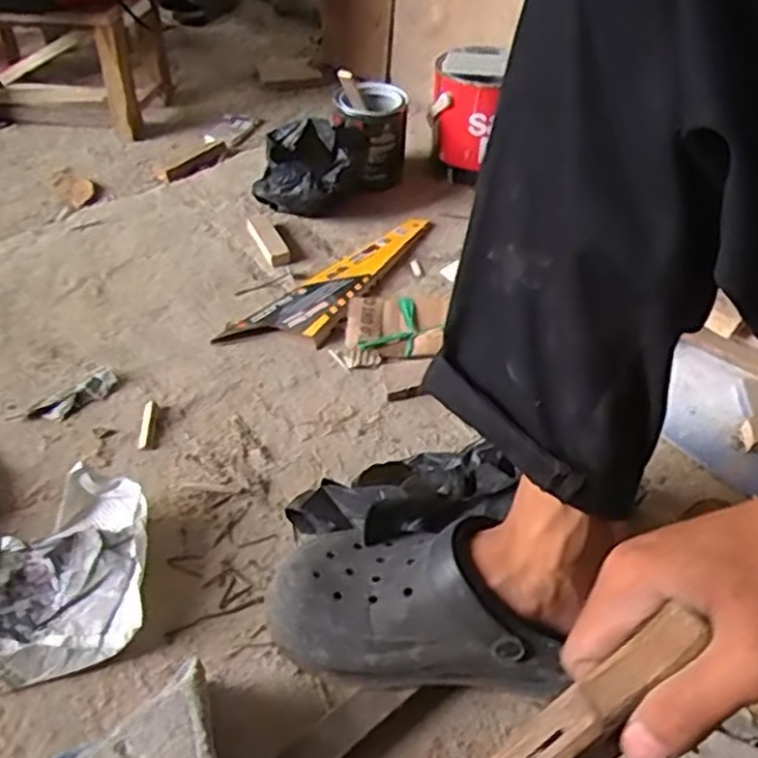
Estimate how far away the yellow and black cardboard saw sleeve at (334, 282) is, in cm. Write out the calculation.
Edge pixels: (214, 343), (425, 218)
Physical size ≈ 31.4 cm
Size in pixels = sqrt((425 - 214)^2 + (343 - 218)^2) = 245 px
Focal length ≈ 720 px
Depth = focal length * physical size / size in pixels = 720 * 31.4 / 245 = 92.3 cm
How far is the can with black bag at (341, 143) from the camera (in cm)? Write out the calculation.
Edge pixels: (252, 185), (407, 123)
Physical size ≈ 24.0 cm
Size in pixels = sqrt((407 - 252)^2 + (185 - 123)^2) = 167 px
Depth = focal length * physical size / size in pixels = 720 * 24.0 / 167 = 103.5 cm
